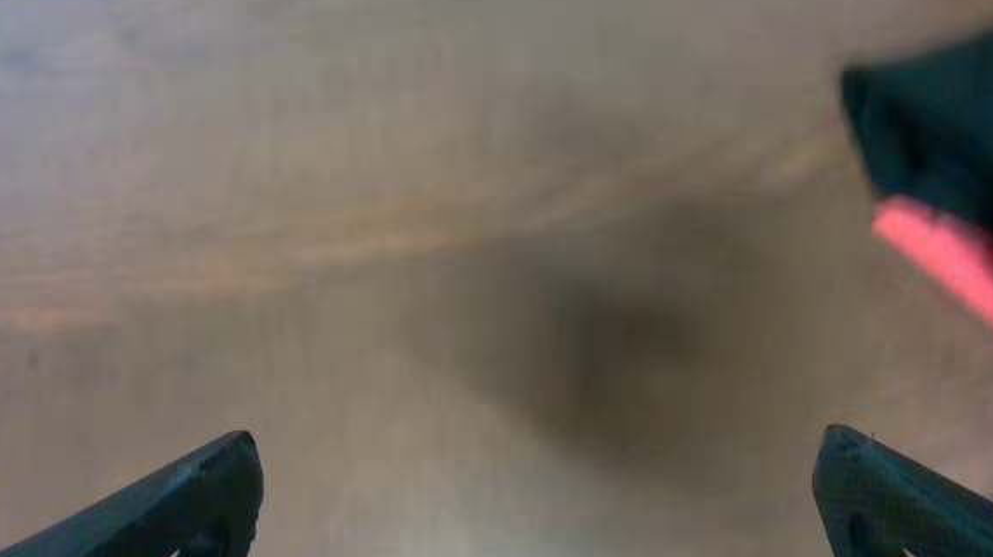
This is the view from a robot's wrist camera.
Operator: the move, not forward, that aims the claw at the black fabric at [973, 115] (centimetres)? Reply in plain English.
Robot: Approximately 20.5 centimeters to the right and 2.9 centimeters up.
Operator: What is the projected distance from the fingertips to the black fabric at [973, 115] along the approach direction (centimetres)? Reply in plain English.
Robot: 19.9 centimeters.
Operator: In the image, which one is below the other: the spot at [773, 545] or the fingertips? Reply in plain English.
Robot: In the image, the spot at [773, 545] is below the fingertips.
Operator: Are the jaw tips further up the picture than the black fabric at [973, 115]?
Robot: No.
